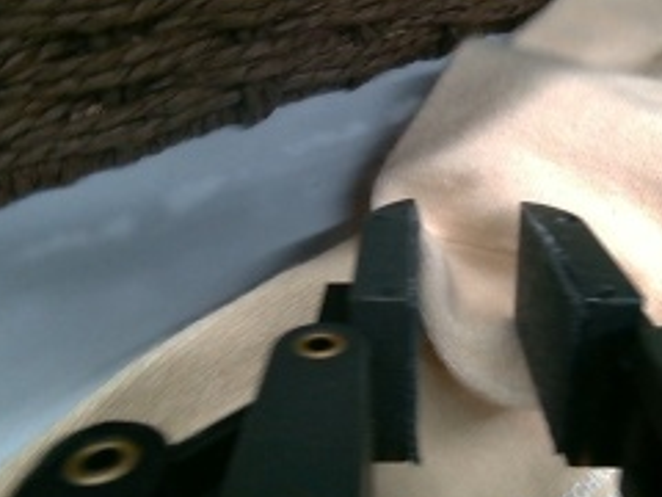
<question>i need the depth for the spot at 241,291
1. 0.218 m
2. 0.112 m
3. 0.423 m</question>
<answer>2. 0.112 m</answer>
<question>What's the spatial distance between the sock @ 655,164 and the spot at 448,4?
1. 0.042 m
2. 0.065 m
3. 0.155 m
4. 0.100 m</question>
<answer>2. 0.065 m</answer>
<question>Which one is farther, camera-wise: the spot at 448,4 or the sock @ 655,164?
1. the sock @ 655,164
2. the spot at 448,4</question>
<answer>2. the spot at 448,4</answer>
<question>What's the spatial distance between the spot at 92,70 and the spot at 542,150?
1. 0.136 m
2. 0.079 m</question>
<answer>2. 0.079 m</answer>
